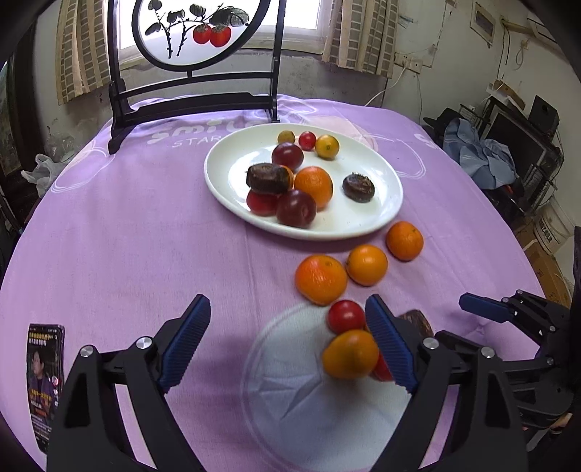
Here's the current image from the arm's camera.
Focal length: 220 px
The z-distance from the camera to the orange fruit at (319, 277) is 168 millimeters.
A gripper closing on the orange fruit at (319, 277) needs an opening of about 41 millimeters.
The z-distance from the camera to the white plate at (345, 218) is 247 millimeters.
